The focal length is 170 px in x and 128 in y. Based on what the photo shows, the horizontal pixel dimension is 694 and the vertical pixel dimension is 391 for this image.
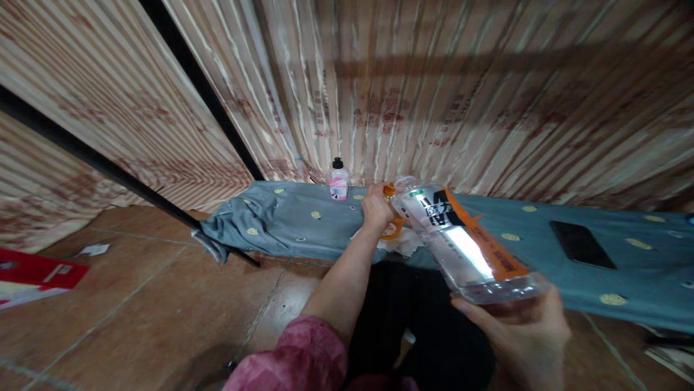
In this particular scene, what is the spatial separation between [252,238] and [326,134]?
735 mm

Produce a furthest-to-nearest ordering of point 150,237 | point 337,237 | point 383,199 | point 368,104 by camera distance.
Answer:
point 150,237 > point 368,104 > point 337,237 > point 383,199

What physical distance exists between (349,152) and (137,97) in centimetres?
119.6

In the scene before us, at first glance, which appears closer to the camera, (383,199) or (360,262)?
(360,262)

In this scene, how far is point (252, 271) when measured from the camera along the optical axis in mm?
860

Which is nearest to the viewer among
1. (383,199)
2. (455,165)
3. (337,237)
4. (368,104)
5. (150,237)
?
(383,199)

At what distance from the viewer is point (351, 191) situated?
615 mm

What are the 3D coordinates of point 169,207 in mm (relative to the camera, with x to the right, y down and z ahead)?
(-417, 25, 422)

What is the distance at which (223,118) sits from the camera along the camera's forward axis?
51.8cm

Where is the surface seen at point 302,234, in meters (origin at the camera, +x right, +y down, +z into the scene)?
(-0.110, 0.131, 0.497)

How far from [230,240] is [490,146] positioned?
1100mm

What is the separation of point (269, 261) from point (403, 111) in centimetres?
110.8

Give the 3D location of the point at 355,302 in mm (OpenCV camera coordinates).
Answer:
(19, 187, 240)

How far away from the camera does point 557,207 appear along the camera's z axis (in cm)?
57.4

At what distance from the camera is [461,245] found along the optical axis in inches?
7.38

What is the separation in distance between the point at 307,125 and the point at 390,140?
42.4 cm

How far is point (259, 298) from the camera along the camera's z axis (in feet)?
2.432

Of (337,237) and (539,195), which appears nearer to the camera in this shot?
(337,237)

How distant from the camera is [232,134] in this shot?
0.559 meters

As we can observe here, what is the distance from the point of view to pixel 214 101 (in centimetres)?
48.2

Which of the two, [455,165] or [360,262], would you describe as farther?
[455,165]

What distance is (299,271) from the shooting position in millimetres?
827

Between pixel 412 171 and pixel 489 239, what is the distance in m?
0.798
